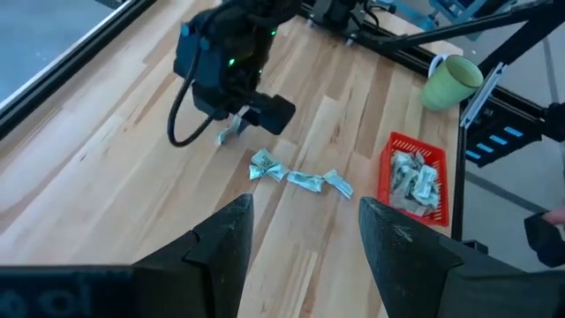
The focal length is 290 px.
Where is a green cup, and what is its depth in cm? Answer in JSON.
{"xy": [455, 79], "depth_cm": 56.3}
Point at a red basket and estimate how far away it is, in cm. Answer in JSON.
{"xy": [401, 142], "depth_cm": 53.3}
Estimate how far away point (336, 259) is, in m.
0.450
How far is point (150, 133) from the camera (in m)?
0.469
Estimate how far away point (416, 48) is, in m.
0.722
